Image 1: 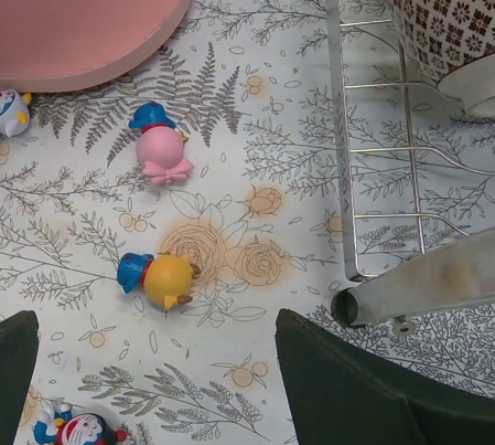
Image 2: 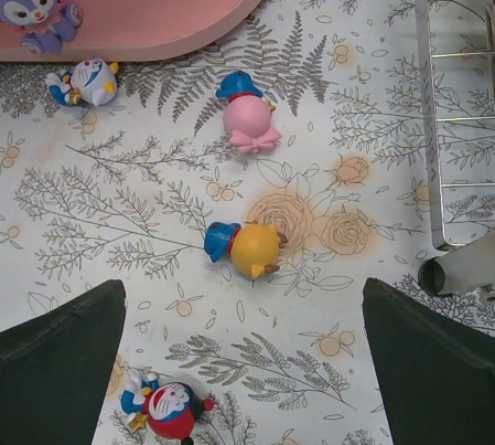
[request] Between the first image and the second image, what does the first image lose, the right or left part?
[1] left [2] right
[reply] [1] left
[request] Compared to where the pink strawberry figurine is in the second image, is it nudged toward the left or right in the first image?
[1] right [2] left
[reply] [2] left
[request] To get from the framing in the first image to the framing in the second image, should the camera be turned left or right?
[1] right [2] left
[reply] [2] left
